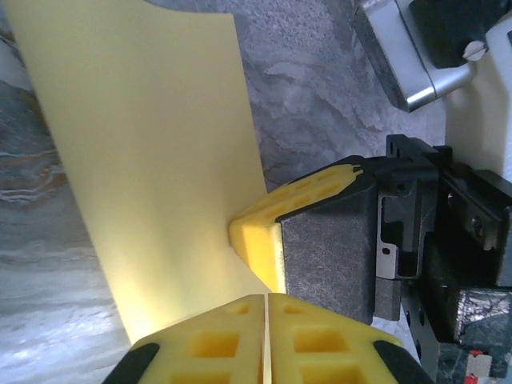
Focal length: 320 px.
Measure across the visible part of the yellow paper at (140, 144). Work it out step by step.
Physical size ~ 8.4 cm
Edges: (66, 172), (249, 104)
Apparent size = sqrt((249 - 66)**2 + (172 - 104)**2) = 195 px
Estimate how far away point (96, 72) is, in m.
0.108
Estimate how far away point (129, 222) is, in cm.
12.1
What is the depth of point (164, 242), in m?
0.131
